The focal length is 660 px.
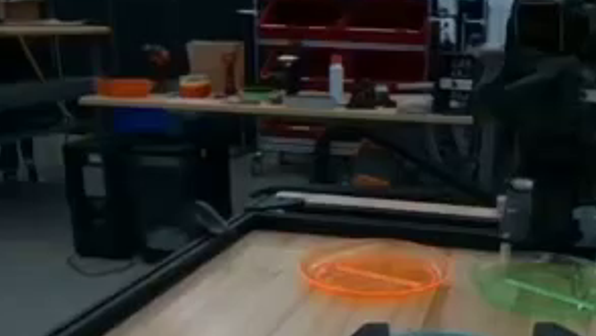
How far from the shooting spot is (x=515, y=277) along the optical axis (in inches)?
24.91

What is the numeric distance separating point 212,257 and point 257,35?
3.297 metres

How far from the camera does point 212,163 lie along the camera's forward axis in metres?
3.278

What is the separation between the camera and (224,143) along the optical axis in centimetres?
332.5

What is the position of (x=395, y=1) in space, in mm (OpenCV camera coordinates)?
(562, -941, 3819)

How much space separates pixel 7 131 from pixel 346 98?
73.83 inches

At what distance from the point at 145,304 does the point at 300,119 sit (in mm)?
2453

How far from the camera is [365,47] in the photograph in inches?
148.12

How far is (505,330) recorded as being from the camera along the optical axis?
52.5 cm

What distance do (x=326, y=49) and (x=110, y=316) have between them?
337.6cm

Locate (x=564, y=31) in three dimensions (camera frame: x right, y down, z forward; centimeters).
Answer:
(23.2, -12.0, 56.0)

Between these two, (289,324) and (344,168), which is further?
(344,168)

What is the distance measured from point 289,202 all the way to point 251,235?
10.0 centimetres

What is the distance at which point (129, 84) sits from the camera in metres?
3.461

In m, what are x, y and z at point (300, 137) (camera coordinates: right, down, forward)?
(0.022, -0.155, 3.554)

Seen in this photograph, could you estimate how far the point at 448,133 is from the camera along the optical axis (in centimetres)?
291.8

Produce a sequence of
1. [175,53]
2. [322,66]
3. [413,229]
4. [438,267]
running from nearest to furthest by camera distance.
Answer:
[438,267] < [413,229] < [322,66] < [175,53]

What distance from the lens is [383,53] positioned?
3.783 m

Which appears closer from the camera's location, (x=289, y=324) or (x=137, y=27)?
(x=289, y=324)

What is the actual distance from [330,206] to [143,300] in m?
0.315

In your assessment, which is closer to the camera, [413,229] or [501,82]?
[501,82]

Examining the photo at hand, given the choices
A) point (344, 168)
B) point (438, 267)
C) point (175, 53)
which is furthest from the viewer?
point (175, 53)

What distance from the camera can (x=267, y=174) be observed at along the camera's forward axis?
364.1 cm
